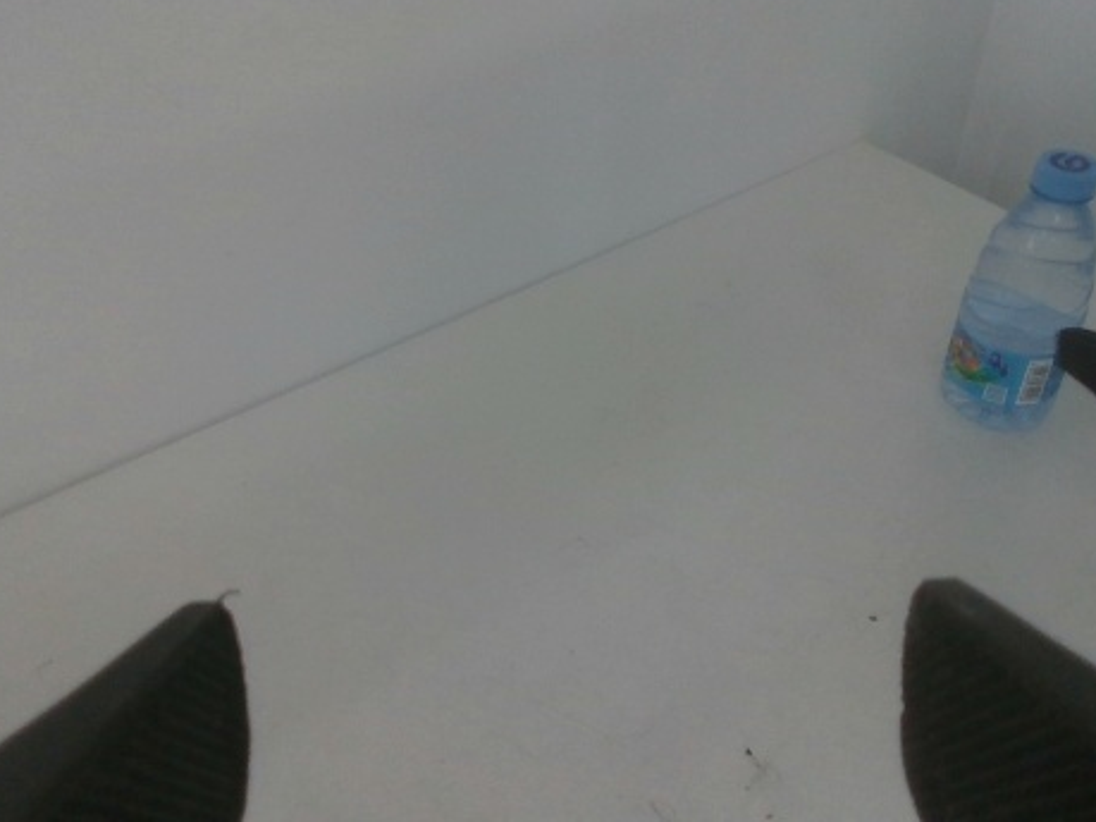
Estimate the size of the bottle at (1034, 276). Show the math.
Actual size ≈ 16.0 cm
Edge pixels: (981, 421), (1081, 153)
Size in the image = √((1081 - 981)² + (421 - 153)²) = 286 px
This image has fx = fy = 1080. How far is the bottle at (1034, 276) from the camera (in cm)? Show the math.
Depth = focal length × actual size / size in the image = 1080 × 16.0 / 286 = 60.4 cm
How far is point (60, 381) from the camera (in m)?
0.607
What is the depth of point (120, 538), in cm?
61.4
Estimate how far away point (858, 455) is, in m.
0.629
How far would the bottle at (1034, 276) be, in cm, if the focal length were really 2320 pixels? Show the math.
Depth = focal length × actual size / size in the image = 2320 × 16.0 / 286 = 129.8 cm
